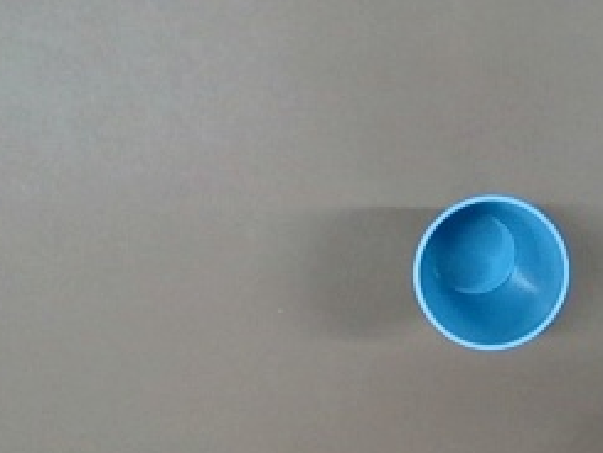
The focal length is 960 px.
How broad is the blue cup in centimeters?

That'd be about 9.5 centimeters.

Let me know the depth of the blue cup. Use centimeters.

Close to 62.0 centimeters.

